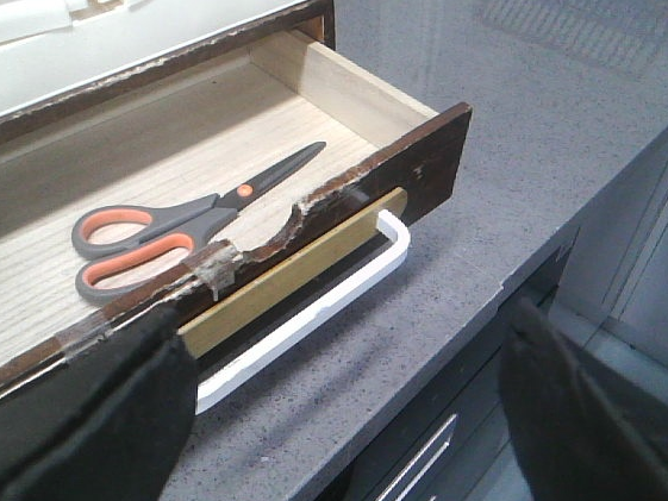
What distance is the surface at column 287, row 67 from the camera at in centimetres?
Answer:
46.2 cm
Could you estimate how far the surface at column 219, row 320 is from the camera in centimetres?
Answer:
28.5 cm
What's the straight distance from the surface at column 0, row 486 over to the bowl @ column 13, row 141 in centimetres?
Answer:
Not in this picture
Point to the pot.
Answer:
No pot in this image
